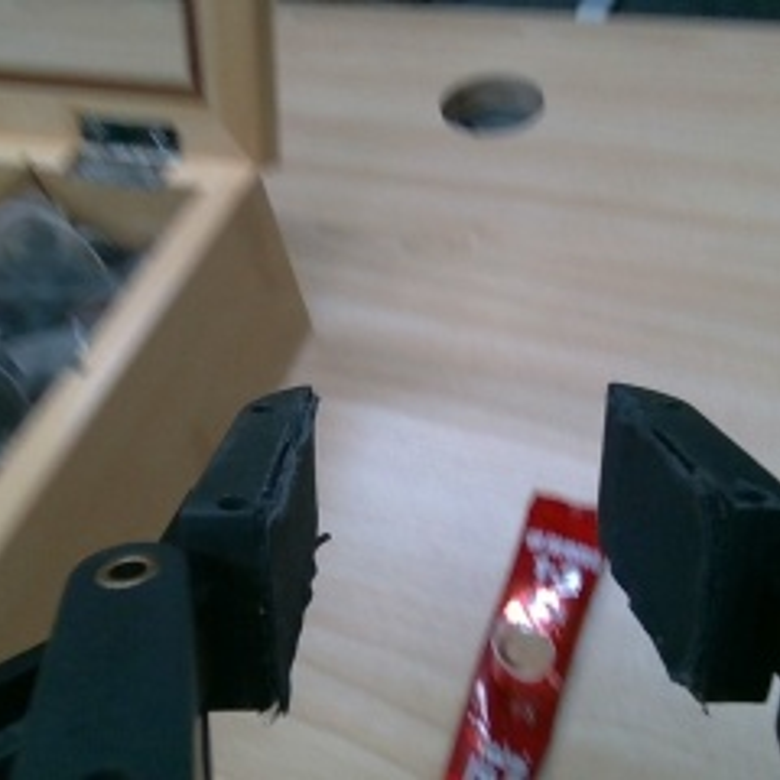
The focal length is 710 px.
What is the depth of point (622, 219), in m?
0.28
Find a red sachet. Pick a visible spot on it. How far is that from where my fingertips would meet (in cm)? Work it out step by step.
Where the fingertips would meet: at (457, 431), depth ~ 11.2 cm
Red sachet: at (557, 560), depth ~ 19.7 cm
Forward = object depth - fingertip depth = 19.7 - 11.2 = 8.5 cm
Right of the fingertips ~ 3.5 cm
Down from the fingertips ~ 4.1 cm
Total distance = sqrt(forward**2 + right**2 + down**2) = sqrt(8.5**2 + 3.5**2 + 4.1**2) = 10.1 cm
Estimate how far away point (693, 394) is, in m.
0.23
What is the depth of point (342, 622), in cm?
20.1
